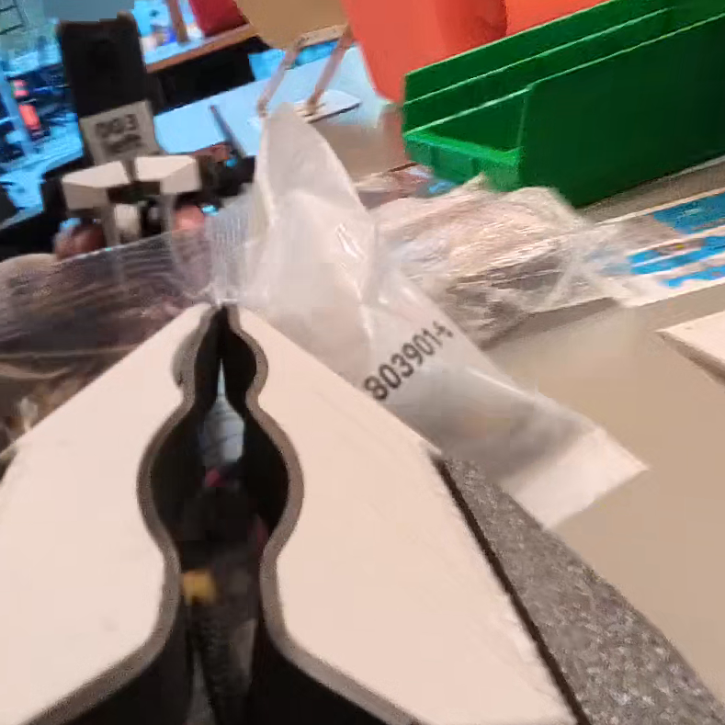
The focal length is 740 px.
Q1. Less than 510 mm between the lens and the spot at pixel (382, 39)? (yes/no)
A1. No

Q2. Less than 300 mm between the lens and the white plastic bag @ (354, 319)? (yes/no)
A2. Yes

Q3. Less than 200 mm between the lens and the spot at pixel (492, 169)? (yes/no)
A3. No

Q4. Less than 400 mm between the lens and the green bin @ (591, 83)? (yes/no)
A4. No

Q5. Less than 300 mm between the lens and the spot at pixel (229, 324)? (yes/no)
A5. Yes

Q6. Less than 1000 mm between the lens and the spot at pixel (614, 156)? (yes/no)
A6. Yes

